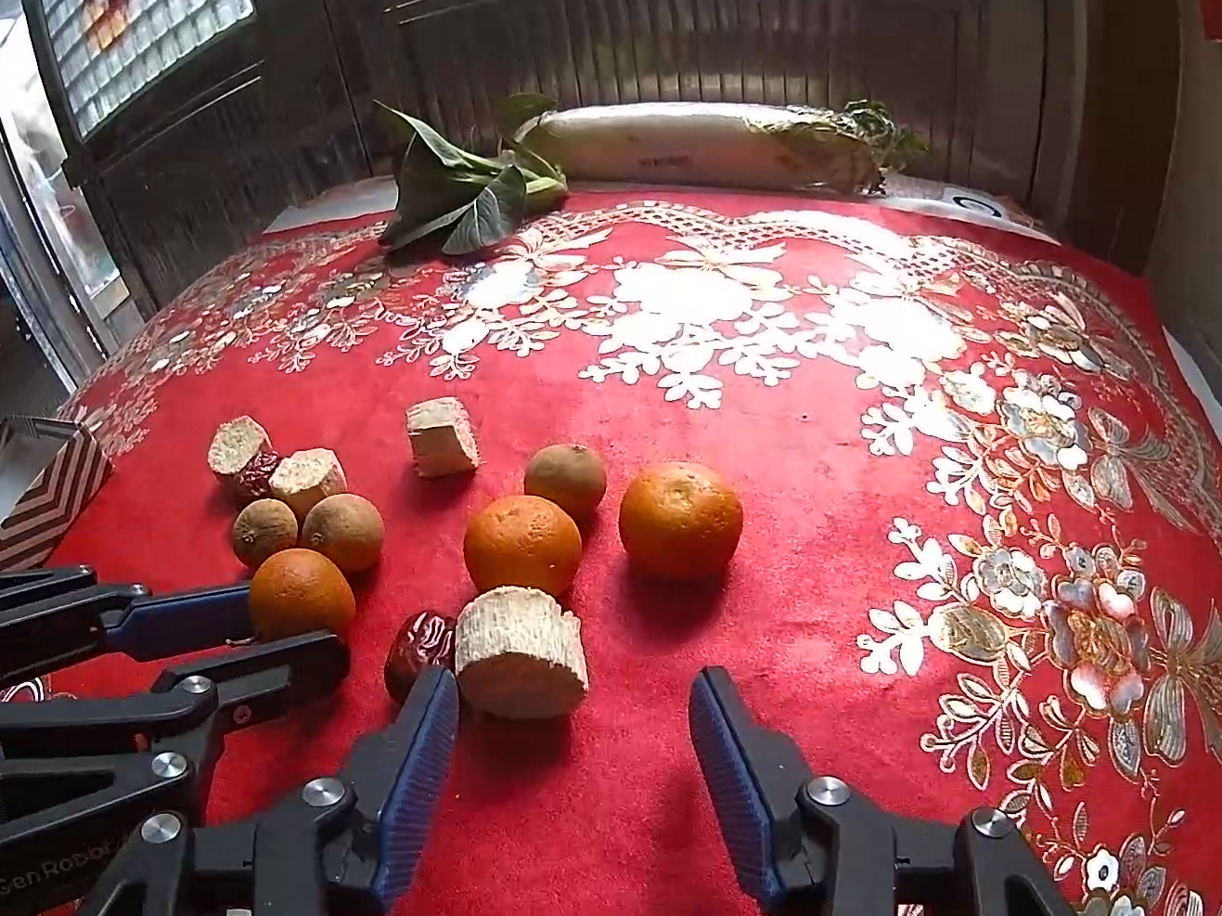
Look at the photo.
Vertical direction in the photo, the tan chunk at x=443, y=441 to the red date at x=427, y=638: down.
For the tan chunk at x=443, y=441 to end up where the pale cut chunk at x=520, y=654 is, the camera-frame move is 3.1 centimeters to the right, 5.8 centimeters down and 6.6 centimeters back.
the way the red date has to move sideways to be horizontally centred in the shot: right.
